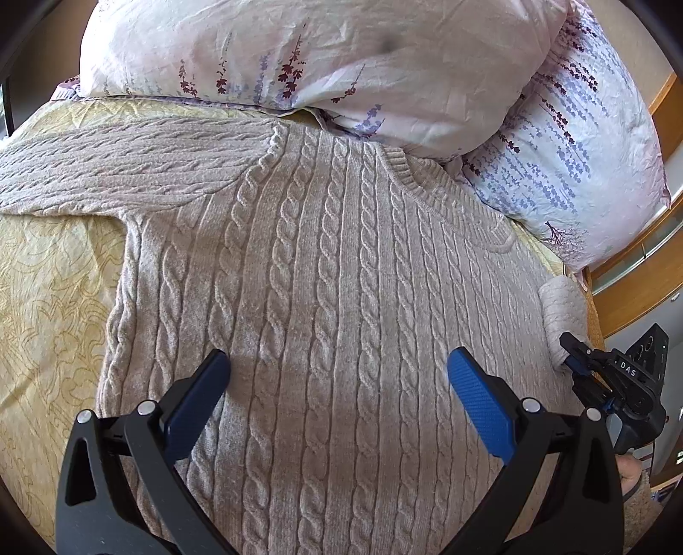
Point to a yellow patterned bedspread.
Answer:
[47, 308]

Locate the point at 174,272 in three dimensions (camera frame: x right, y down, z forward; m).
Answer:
(-0.080, -0.003, 0.109)

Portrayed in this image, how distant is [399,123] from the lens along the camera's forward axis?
8.82 inches

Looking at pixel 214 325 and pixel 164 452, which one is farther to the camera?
pixel 214 325

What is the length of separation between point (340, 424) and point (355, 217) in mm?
140

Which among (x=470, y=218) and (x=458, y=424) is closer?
(x=458, y=424)

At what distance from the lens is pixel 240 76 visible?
0.169 meters

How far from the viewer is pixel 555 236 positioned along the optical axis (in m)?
0.317

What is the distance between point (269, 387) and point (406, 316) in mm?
96

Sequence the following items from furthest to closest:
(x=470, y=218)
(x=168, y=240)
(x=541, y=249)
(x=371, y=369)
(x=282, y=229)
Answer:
(x=541, y=249) > (x=470, y=218) > (x=282, y=229) > (x=371, y=369) > (x=168, y=240)

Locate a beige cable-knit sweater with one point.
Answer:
(333, 273)

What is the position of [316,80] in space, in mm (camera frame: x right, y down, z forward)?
(-21, -175, 183)

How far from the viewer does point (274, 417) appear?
0.343ft

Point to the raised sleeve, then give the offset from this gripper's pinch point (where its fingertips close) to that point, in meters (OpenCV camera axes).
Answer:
[561,308], offset (0.272, 0.002, 0.102)

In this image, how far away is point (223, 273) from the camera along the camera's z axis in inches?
4.91

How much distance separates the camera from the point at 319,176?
0.193 m

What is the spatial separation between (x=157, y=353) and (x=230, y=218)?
86 mm

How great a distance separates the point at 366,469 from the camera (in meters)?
0.106

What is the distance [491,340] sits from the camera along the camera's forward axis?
186 millimetres

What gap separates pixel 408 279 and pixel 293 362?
9.9 cm
